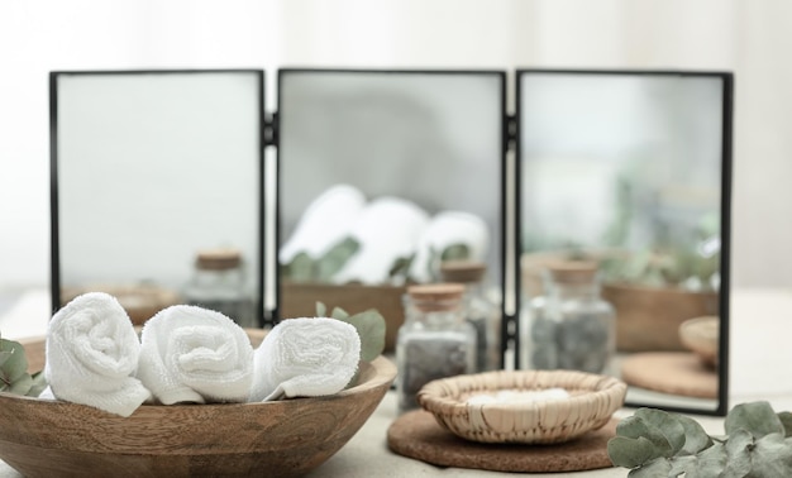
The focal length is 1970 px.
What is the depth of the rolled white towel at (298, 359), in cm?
126.0
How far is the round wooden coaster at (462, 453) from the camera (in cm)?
137.9
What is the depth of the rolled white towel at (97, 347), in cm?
121.5
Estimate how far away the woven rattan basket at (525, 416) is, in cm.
136.5
